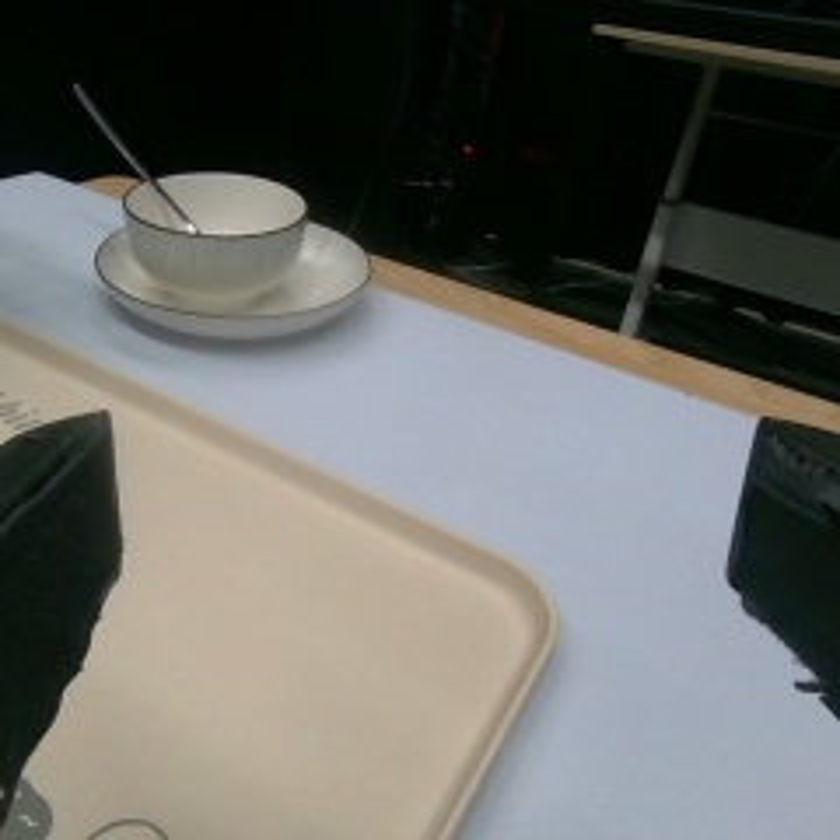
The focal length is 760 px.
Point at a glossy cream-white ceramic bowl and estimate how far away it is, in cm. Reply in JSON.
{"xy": [218, 267], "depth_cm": 44.2}
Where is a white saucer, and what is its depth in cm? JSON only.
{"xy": [327, 281], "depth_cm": 50.9}
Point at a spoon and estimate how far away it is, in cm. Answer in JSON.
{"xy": [155, 187], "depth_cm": 49.4}
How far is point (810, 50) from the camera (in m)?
1.113
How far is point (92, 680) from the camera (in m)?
0.260
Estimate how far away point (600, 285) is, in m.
2.154
